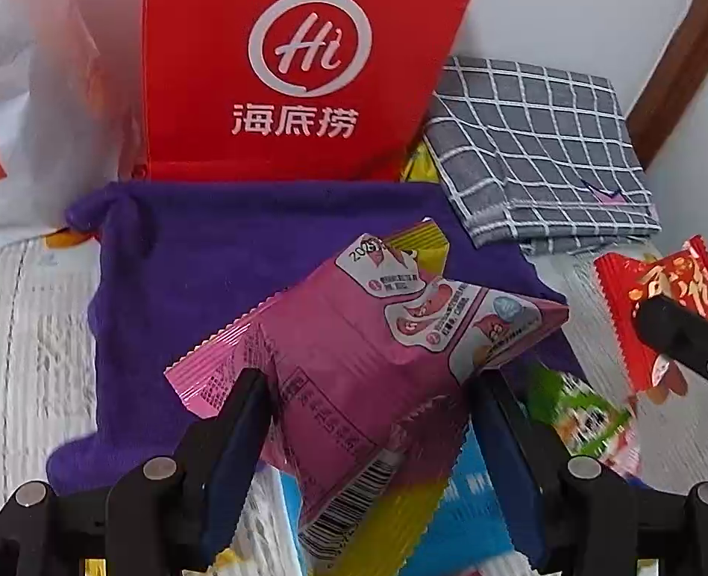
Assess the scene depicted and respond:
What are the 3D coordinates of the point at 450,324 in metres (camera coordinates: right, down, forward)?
(0.022, 0.009, 0.105)

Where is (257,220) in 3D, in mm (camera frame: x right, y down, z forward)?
(-78, -54, 361)

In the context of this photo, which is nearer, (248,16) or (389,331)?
(389,331)

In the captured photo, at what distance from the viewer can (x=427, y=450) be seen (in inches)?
4.01

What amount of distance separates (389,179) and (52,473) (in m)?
0.354

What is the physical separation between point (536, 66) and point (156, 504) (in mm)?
572

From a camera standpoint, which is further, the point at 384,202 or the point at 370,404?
the point at 384,202

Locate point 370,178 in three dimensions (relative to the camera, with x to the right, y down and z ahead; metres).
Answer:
(0.014, -0.097, 0.400)

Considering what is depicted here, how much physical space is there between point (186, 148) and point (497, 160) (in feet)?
0.912

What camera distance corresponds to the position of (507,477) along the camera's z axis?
81 millimetres

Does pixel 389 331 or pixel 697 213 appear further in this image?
pixel 697 213

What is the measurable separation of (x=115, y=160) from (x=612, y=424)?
15.95 inches

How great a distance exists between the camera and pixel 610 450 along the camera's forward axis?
25.8 cm

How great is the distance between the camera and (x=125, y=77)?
34.9 cm

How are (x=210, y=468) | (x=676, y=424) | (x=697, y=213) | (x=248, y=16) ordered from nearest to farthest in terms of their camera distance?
(x=210, y=468) → (x=248, y=16) → (x=676, y=424) → (x=697, y=213)

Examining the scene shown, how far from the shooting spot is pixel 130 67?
345 millimetres

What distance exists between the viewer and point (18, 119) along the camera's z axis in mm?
211

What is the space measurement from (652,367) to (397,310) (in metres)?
0.108

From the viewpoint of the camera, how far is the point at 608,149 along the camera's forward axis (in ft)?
1.679

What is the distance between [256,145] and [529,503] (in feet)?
1.058

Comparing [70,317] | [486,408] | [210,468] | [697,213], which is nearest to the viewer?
[210,468]

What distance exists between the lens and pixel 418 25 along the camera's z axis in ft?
0.934

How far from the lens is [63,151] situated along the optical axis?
0.260m
